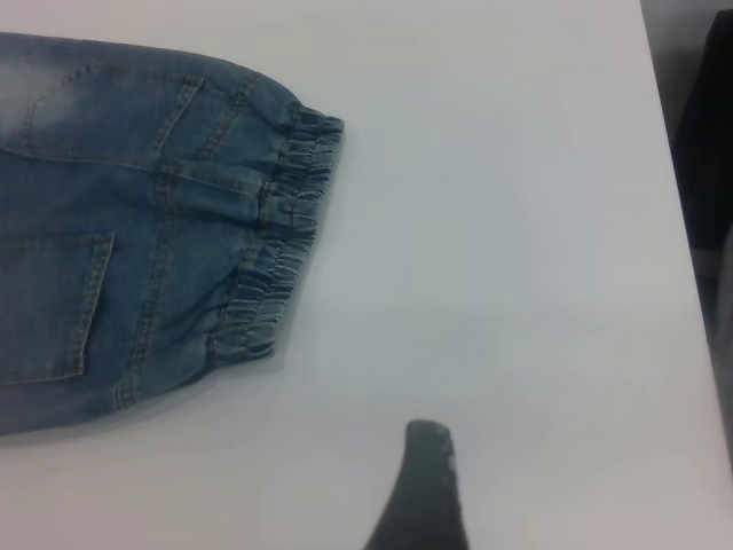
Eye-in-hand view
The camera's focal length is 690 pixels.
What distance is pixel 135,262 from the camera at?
19.1 inches, roughly.
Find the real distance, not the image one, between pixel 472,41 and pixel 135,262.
My estimate is 13.4 inches.
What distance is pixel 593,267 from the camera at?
Looks like 19.0 inches.
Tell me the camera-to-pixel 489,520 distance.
Around 15.7 inches.
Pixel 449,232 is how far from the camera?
19.8 inches.
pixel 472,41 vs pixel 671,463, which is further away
Pixel 472,41 is further away.
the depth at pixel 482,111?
It's roughly 22.2 inches from the lens.
